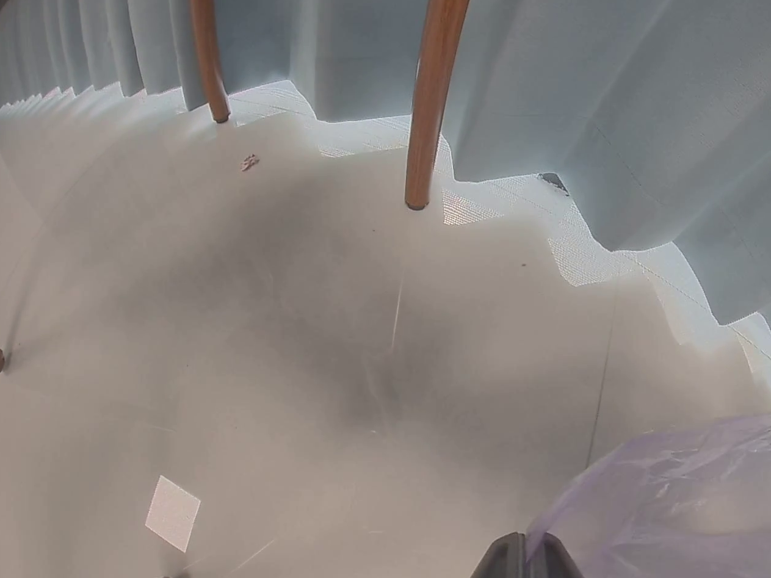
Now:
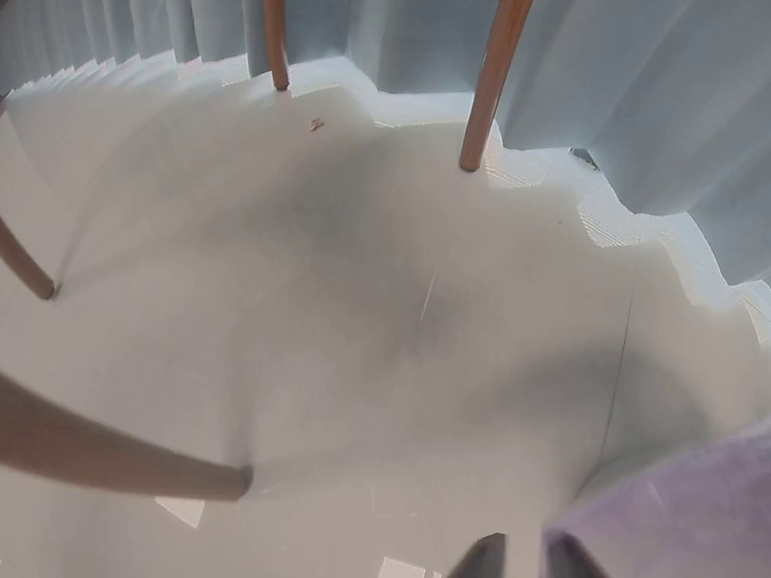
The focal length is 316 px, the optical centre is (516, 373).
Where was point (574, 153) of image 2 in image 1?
[542, 178]
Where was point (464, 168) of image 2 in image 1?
[411, 205]
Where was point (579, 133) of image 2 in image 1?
[545, 156]
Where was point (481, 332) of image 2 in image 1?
[424, 413]
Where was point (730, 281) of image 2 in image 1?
[721, 320]
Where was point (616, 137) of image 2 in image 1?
[589, 159]
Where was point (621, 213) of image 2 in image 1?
[596, 248]
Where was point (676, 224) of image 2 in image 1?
[660, 257]
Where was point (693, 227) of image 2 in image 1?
[680, 260]
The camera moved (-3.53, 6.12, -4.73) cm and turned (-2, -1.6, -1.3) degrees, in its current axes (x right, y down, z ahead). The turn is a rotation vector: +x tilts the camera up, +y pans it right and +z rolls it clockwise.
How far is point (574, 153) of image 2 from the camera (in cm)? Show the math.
In image 1: (542, 178)
Lens distortion: too large to triangulate
Estimated depth ≈ 44.6 cm
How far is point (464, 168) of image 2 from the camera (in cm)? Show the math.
In image 1: (411, 205)
Lens distortion: too large to triangulate
Estimated depth ≈ 35.6 cm
